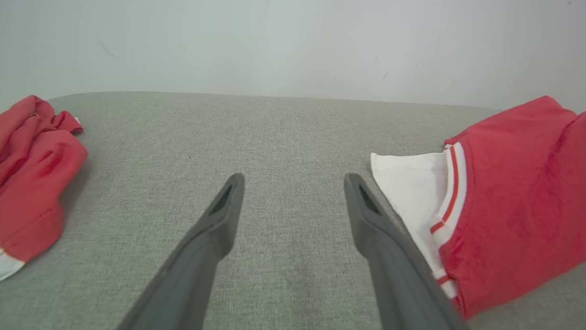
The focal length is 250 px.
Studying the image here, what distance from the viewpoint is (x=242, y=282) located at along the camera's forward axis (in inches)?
5.75

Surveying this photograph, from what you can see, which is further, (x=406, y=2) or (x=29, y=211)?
(x=406, y=2)

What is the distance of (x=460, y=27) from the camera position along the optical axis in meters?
0.502

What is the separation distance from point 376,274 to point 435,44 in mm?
595

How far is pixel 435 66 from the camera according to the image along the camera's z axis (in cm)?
54.8

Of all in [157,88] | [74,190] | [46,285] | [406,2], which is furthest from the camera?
[157,88]

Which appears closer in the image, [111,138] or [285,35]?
[111,138]

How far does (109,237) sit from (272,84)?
0.438 meters

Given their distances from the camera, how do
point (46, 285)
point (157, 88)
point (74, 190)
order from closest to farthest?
point (46, 285) < point (74, 190) < point (157, 88)

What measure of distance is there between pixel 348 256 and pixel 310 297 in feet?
0.117

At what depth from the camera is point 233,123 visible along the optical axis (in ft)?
0.935

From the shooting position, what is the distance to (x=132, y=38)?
17.72 inches

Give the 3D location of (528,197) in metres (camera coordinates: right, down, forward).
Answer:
(0.155, 0.022, 0.164)

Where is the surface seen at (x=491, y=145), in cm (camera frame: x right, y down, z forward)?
(16.0, -1.6, 20.2)

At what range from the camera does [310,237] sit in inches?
6.76

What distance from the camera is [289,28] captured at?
47.0cm

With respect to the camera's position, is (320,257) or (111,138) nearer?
(320,257)

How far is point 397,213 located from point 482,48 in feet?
1.831

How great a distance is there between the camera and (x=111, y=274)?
14.3 centimetres

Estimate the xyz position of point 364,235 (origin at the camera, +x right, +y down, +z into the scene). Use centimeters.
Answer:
(2.2, 2.2, 8.0)

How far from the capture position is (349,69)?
1.742 feet

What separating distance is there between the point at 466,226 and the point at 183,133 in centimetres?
25.7

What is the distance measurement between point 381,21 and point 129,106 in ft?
1.518
